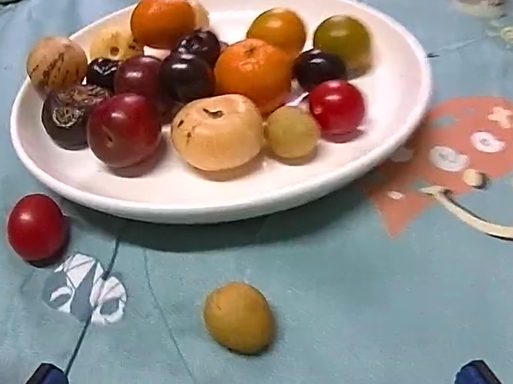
After spinning the image a half circle, would the white plate located at x=392, y=141 lie left or right of centre? Format: JSON
Answer: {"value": "left"}
To drag the white plate located at x=392, y=141 toward the middle of the image, which side of it do you hold, right or left? Format: JSON
Answer: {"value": "left"}
A cursor meant for the red fruit located at x=35, y=227 was placed on the small yellow fruit located at x=238, y=316 by mistake. Which direction, as seen in this photo, corrects it: left or right? Format: JSON
Answer: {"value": "left"}
If I put my fingers on the right side of the small yellow fruit located at x=238, y=316, from the camera's view, are they between the small yellow fruit located at x=238, y=316 and the red fruit located at x=35, y=227? Format: JSON
Answer: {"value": "no"}
